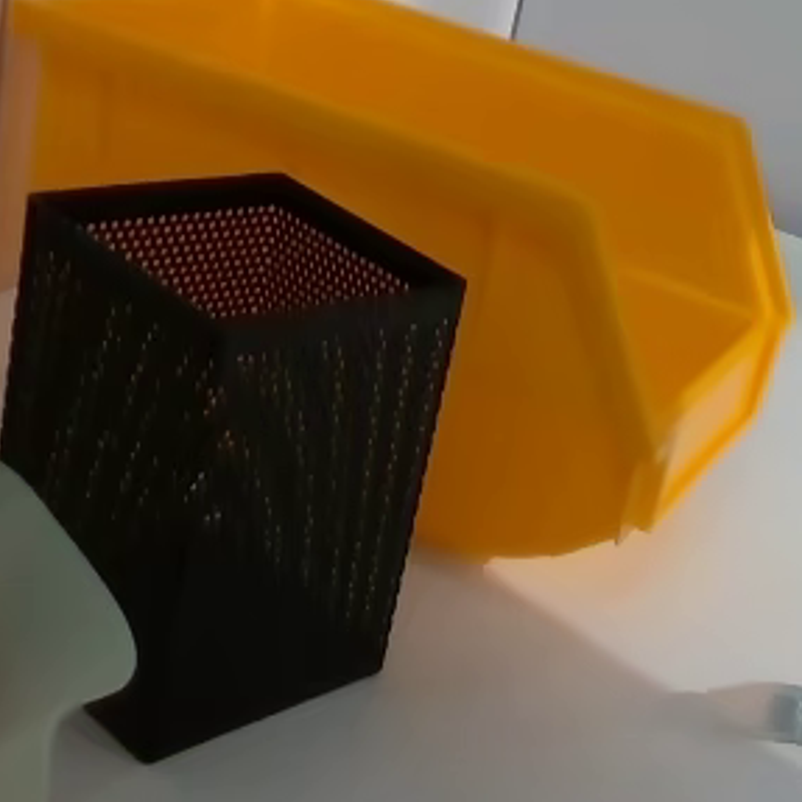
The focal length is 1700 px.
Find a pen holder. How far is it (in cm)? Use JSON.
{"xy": [230, 353], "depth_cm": 34.4}
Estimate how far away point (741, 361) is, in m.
0.527
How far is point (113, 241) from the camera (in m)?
0.399
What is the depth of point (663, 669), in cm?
46.4
